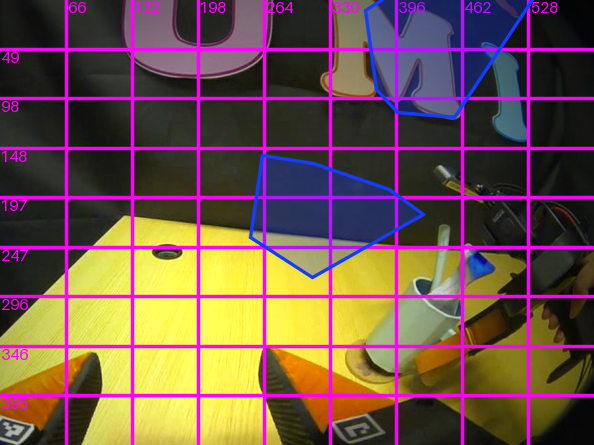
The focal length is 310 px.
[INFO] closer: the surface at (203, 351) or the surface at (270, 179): the surface at (203, 351)
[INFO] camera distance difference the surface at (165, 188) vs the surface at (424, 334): 0.259 meters
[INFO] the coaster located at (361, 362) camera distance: 0.342 meters
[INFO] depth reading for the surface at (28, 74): 0.356 meters
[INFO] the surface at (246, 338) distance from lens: 0.343 meters
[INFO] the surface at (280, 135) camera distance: 0.559 meters
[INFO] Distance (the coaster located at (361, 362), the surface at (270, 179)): 0.408 meters
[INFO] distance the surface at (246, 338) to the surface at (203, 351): 0.057 meters
